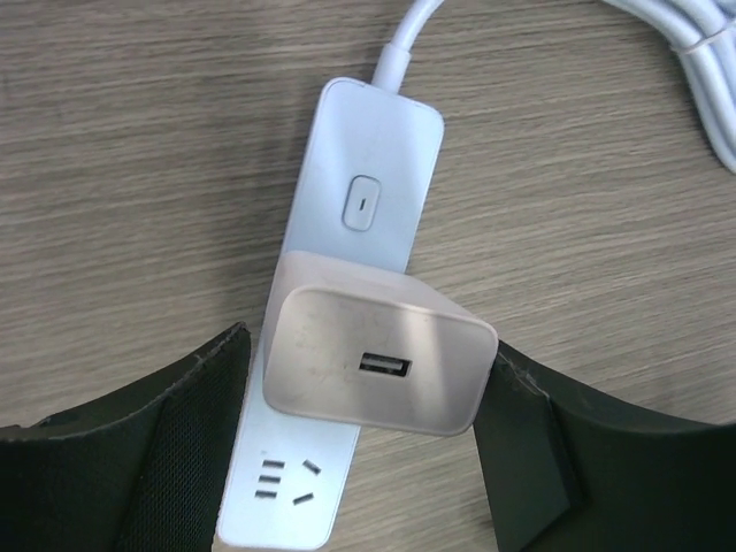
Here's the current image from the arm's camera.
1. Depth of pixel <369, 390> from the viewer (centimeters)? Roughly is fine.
Somewhere near 11 centimeters.
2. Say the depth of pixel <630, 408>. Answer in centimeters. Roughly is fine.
Estimated at 8 centimeters.
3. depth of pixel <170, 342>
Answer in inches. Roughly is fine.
Somewhere near 7 inches.
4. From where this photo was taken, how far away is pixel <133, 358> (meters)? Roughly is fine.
It's 0.17 meters away.
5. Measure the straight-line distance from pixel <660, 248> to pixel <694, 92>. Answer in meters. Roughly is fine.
They're about 0.07 meters apart.
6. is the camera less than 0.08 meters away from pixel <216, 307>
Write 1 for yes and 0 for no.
0
